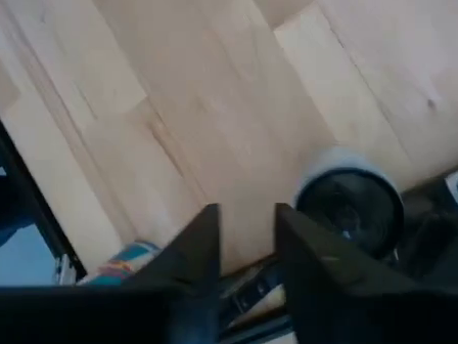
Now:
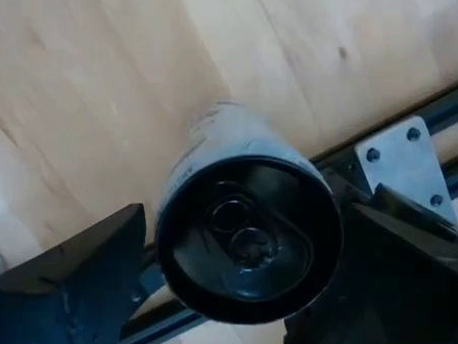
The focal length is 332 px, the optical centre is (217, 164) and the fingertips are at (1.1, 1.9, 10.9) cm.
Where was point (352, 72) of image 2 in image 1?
[441, 118]
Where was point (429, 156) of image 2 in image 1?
out of view
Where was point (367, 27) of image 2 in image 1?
[452, 80]
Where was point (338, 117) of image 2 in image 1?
[430, 155]
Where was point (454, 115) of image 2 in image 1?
out of view
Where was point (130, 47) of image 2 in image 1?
[261, 107]
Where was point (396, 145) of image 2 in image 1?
out of view
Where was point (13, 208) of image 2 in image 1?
[175, 219]
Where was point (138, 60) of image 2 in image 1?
[267, 115]
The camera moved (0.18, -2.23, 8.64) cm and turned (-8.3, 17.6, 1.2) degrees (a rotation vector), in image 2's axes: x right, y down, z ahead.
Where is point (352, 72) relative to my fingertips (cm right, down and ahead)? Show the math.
Match in image 1: (441, 118)
Lens distortion: small
Without the rotation = (441, 118) rotated by (8.3, -17.6, -1.2) degrees = (317, 74)
Parallax in x = 317 - 352 = -35 px
Pixels from centre = 317 - 217 = 100 px
Depth = (focal length · move right - pixels from centre · move ahead) / parallax = (332 · 0.18 - 100 · 8.64) / (-35) = (59.76 - 864) / (-35) = -804.24 / (-35) = 23.0 cm
Right of the camera = (x - centre x) · depth / focal length = (352 - 217) · 23.0 / 332 = 9.4 cm
Down from the camera = (y - centre y) · depth / focal length = (72 - 164) · 23.0 / 332 = -6.4 cm
Offset = (right, down, depth) - fingertips = (9.4, -6.4, 23.0) - (1.1, 1.9, 10.9) = (8.3, -8.3, 12.1) cm
Between the fingers? no
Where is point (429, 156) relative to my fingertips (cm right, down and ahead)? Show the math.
Match in image 1: out of view, so can't triangulate
Depth by eye ≈ 23.2 cm
Right of the camera ≈ 15.0 cm
Down from the camera ≈ -0.6 cm
Offset = (right, down, depth) - fingertips = (15.0, -0.6, 23.2) - (1.1, 1.9, 10.9) = (13.9, -2.5, 12.3) cm
Between the fingers? no
